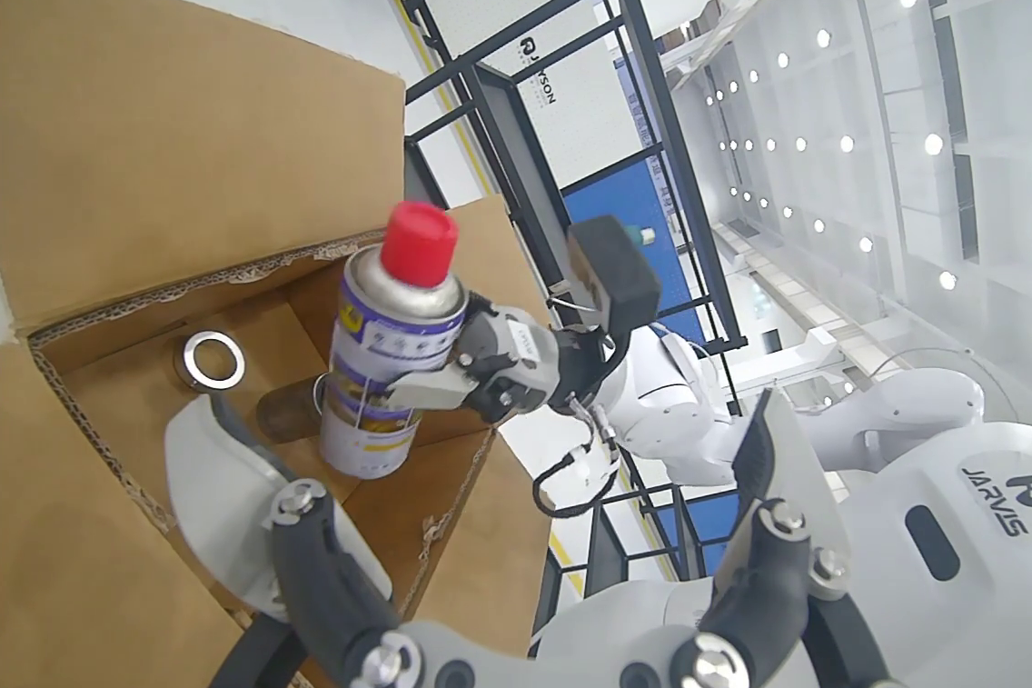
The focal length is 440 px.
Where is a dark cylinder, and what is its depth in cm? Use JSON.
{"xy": [285, 413], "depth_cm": 36.8}
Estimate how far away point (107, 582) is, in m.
0.14
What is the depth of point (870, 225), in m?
4.92
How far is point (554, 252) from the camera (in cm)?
100.8
